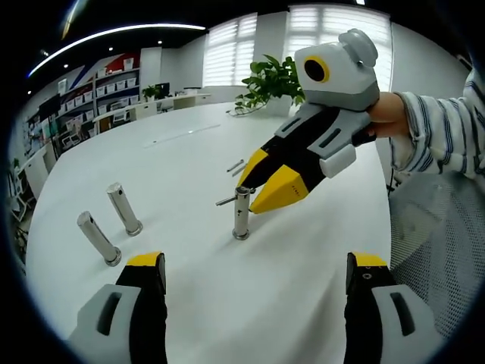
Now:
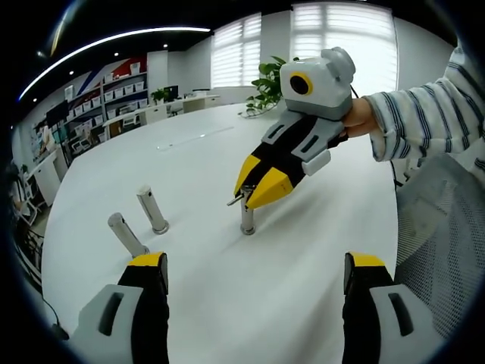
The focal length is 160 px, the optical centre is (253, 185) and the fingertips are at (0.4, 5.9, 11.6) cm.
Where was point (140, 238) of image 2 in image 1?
[111, 239]
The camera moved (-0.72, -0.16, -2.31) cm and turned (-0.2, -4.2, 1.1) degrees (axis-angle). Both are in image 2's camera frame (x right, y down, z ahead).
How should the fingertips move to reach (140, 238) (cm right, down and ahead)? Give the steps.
Match in image 1: (111, 239)
Lens distortion: too large to triangulate
Depth ≈ 16.9 cm
Right of the camera ≈ -15.3 cm
Down from the camera ≈ 7.3 cm
From the fingertips = (right, down, depth) − fingertips = (-15.3, 7.3, 16.9) − (0.4, 5.9, 11.6) = (-15.7, 1.4, 5.3) cm
Between the fingers? no
